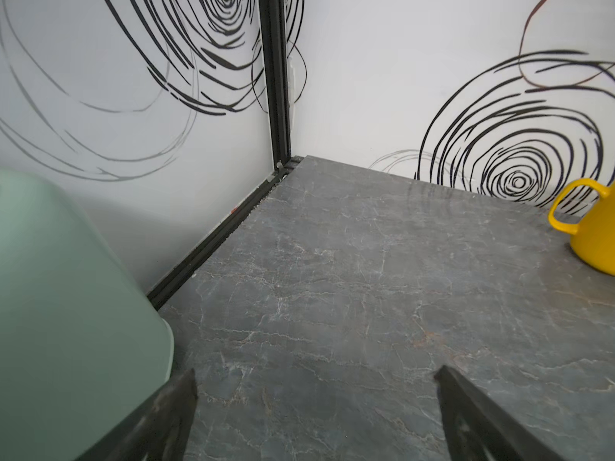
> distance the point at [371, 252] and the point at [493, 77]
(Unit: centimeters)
A straight line from the point at [371, 252] to the point at [493, 77] would be 30.2 cm long.
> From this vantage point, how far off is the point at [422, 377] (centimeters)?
The point at [422, 377] lies at roughly 21.7 cm from the camera.
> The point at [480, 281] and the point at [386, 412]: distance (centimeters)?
The 3D distance between the point at [480, 281] and the point at [386, 412] comes to 18.0 cm.
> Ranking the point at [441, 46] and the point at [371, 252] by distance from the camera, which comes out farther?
Out of the point at [441, 46] and the point at [371, 252], the one further from the camera is the point at [441, 46].
